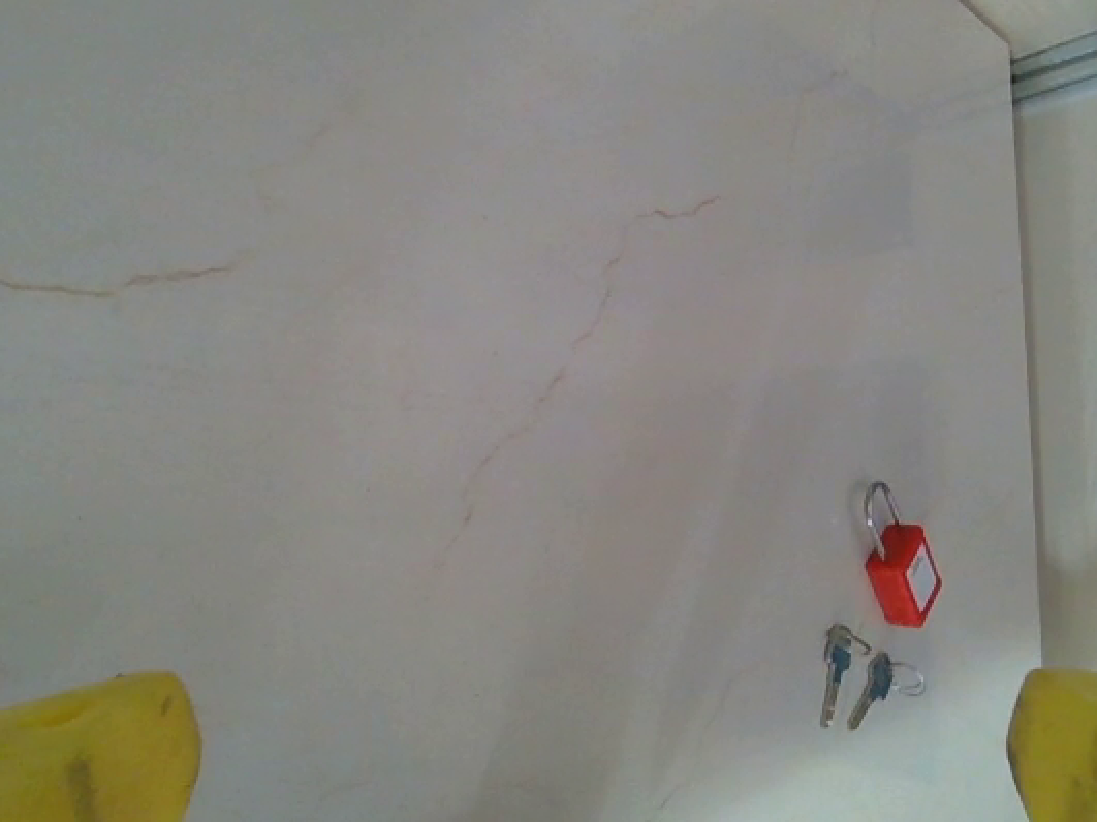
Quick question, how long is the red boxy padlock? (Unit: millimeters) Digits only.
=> 82
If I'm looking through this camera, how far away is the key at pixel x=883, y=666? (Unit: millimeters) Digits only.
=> 460
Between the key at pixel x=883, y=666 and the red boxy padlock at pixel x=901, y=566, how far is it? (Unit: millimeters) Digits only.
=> 61
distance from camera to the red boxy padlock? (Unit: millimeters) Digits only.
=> 445
